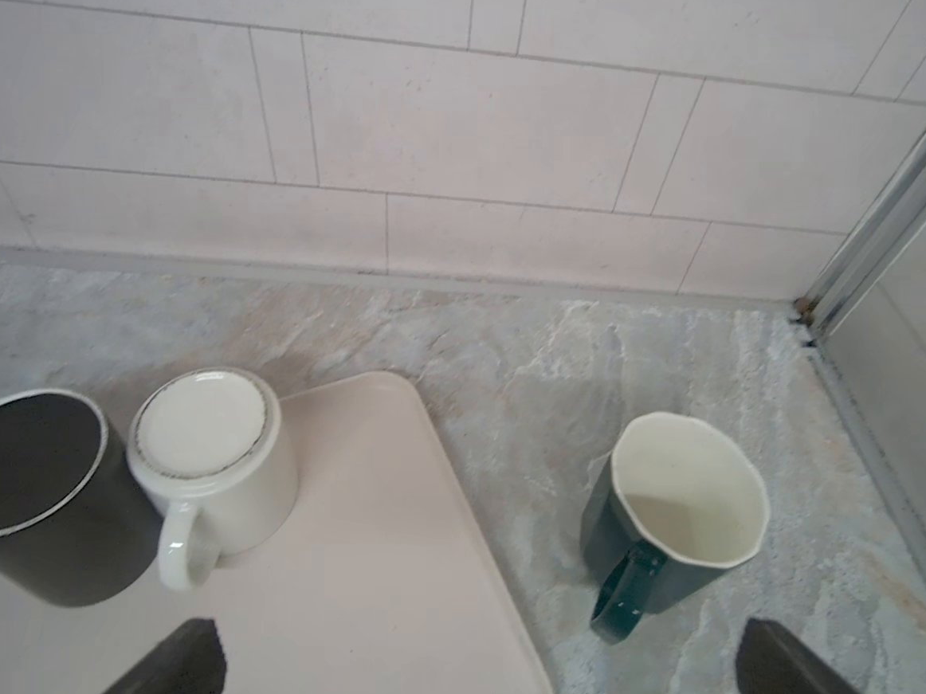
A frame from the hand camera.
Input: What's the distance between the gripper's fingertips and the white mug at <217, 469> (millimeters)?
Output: Approximately 242 millimeters.
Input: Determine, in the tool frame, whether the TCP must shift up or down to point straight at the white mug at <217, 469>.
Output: For pointing at the white mug at <217, 469>, the required vertical shift in gripper coordinates is down.
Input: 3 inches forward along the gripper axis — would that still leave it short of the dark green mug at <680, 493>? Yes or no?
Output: Yes.
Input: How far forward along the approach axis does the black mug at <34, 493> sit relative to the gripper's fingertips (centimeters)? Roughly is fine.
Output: Close to 14 centimeters.
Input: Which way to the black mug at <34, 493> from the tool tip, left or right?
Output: Confirmed: left.
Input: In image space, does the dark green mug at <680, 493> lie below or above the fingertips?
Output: The dark green mug at <680, 493> appears above the fingertips in the image.
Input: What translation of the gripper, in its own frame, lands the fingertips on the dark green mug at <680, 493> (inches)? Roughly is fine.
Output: Shift 5 inches right, 5 inches down and 7 inches forward.
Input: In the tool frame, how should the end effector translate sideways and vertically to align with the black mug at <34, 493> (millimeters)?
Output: Aligning the claw with the black mug at <34, 493> in the gripper frame takes 211 millimeters left and 89 millimeters down.
